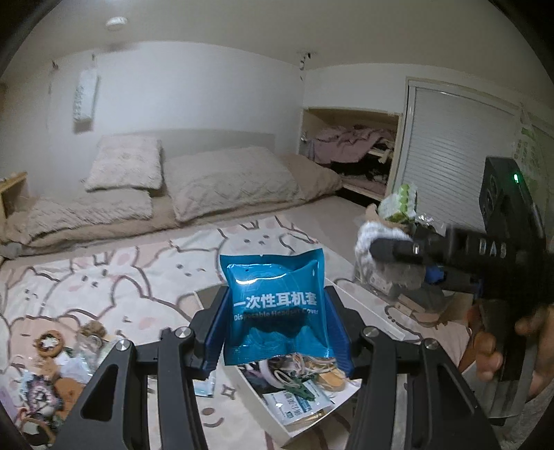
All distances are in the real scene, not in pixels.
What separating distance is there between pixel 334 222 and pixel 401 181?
18.67 inches

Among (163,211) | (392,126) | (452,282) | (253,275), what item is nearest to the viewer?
(253,275)

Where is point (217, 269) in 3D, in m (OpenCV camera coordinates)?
(-0.174, 0.099, 0.632)

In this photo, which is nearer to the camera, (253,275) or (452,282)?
(253,275)

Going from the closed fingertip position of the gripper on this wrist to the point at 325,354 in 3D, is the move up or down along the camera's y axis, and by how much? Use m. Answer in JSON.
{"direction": "down", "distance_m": 0.029}

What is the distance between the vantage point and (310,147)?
150.1cm

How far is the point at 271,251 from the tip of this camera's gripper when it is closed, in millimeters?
620

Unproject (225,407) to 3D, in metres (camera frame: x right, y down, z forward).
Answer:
(-0.083, 0.290, 0.266)

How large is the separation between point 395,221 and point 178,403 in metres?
0.592

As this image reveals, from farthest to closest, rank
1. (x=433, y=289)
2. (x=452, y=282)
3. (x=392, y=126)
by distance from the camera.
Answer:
1. (x=392, y=126)
2. (x=433, y=289)
3. (x=452, y=282)

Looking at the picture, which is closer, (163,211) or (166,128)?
(163,211)

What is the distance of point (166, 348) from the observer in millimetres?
67

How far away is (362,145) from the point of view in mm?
1160

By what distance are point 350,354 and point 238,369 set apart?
23.0 cm

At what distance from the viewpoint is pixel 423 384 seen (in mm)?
47

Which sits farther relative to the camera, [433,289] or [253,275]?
[433,289]

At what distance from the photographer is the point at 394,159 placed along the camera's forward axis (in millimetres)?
997

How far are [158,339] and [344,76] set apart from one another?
1650 millimetres

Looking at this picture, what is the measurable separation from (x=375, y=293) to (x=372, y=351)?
1.920 ft

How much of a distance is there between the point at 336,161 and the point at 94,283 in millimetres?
1440

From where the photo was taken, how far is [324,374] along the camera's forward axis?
323mm

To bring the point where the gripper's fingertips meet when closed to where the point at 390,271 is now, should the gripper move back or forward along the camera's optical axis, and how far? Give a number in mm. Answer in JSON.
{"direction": "forward", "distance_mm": 25}

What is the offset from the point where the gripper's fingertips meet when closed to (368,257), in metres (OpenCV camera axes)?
(0.075, -0.019, 0.027)

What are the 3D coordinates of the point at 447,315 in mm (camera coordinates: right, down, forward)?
(501, 227, 433)

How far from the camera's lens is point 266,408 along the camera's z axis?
191mm

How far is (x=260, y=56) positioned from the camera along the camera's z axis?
3.508ft

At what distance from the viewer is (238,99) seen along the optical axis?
3.807 ft
